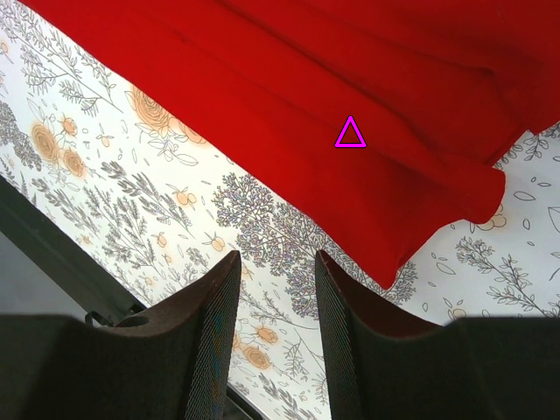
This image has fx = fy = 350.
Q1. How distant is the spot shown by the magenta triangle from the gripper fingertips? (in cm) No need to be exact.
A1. 8

